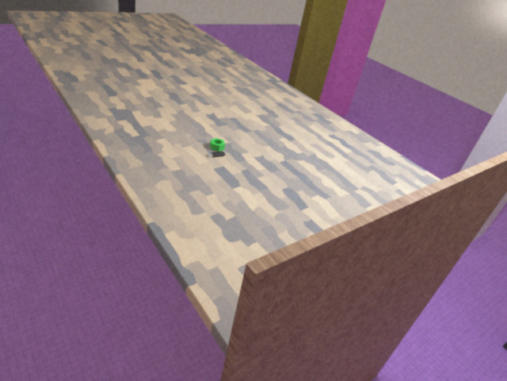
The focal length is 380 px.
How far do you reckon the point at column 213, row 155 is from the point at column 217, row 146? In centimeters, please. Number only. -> 3.7
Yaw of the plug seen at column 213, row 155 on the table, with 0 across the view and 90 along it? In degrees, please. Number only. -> 24
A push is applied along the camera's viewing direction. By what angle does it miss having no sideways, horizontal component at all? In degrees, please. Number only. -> 54
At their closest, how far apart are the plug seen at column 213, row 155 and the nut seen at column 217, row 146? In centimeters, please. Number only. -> 0.8
